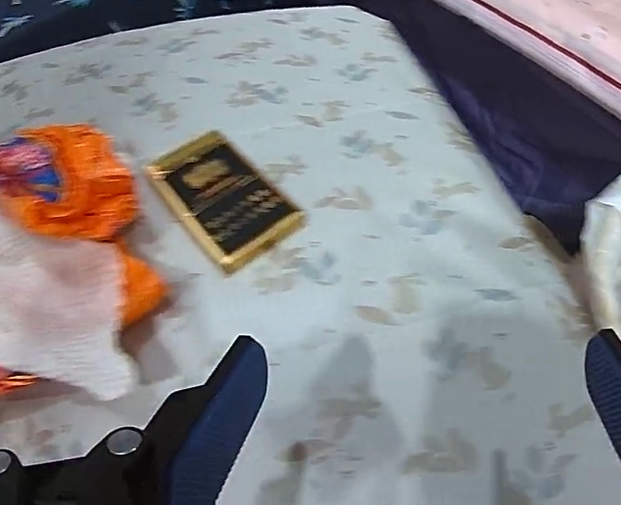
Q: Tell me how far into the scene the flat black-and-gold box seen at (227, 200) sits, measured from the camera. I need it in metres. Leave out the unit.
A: 0.278
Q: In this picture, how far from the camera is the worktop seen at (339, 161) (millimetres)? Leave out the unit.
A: 313
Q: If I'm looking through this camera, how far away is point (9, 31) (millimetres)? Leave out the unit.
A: 505
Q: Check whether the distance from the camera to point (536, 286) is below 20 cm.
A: No.
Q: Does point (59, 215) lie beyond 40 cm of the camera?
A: No.
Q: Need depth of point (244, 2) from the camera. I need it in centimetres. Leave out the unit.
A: 71.2
